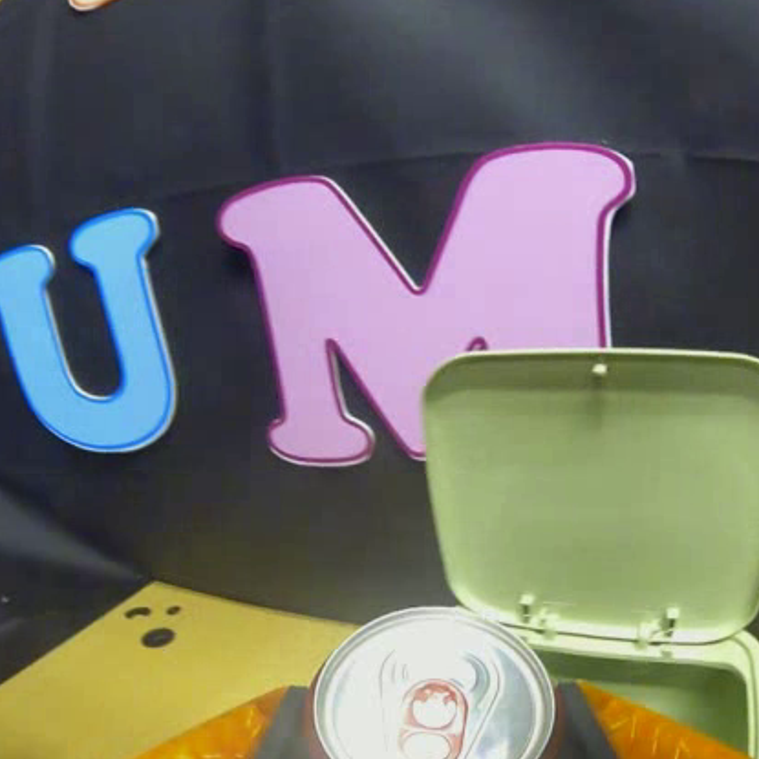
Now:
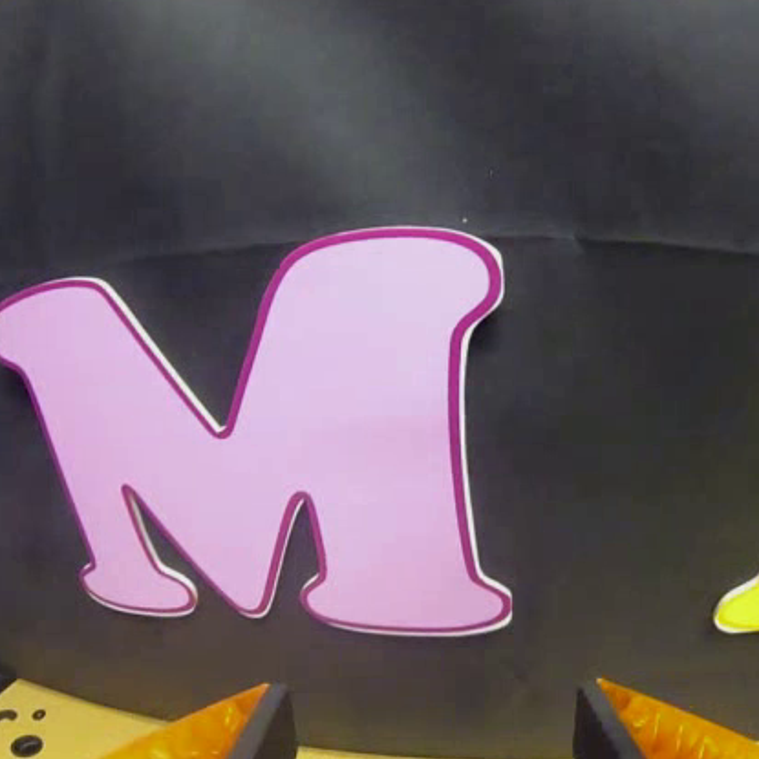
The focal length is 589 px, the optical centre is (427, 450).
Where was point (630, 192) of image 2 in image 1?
[717, 122]
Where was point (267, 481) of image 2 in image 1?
[453, 330]
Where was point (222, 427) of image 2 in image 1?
[419, 286]
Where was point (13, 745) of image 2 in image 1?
[144, 638]
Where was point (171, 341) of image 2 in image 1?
[380, 223]
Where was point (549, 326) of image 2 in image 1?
[666, 217]
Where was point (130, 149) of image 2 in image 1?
[348, 85]
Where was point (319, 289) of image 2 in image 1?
[499, 185]
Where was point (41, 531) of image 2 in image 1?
[235, 393]
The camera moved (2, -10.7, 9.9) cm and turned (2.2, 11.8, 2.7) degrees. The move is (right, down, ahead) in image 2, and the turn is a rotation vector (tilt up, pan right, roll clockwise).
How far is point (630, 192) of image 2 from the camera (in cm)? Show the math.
In image 1: (717, 122)
Lens distortion: too large to triangulate
Depth by eye ~ 25.5 cm
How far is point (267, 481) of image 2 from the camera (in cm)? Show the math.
In image 1: (453, 330)
Lens distortion: too large to triangulate
Depth by eye ~ 35.2 cm
